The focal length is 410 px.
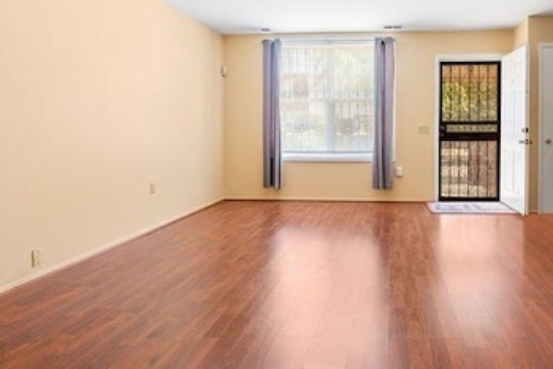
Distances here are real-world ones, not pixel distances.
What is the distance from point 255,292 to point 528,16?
4394 mm

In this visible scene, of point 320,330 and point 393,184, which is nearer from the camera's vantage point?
point 320,330

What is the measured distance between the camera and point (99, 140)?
3851mm

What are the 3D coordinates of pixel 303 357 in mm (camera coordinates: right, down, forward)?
(154, 790, 2041)

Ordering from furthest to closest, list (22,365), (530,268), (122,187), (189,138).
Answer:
1. (189,138)
2. (122,187)
3. (530,268)
4. (22,365)

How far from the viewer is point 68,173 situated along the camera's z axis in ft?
11.7

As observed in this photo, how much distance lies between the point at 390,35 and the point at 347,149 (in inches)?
69.2

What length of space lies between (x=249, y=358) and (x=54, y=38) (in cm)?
272

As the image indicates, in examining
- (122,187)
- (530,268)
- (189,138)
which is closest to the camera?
(530,268)

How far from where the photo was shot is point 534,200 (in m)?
4.58

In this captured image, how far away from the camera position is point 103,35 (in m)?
3.79

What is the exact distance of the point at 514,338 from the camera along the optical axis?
1.98 m

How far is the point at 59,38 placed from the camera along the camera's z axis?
11.0 feet

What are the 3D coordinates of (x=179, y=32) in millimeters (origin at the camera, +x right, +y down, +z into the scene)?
(-1094, -1824, 4948)

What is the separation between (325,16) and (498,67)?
2594 millimetres

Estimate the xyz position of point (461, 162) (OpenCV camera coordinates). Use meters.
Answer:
(2.72, -0.32, 5.54)

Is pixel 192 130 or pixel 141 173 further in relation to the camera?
pixel 192 130

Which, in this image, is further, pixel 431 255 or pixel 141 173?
pixel 141 173

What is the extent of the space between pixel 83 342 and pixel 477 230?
135 inches

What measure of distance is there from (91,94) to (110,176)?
749 millimetres

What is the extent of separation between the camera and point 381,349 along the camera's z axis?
6.63ft

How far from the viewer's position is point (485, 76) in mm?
5205

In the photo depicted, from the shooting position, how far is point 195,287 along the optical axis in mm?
3017
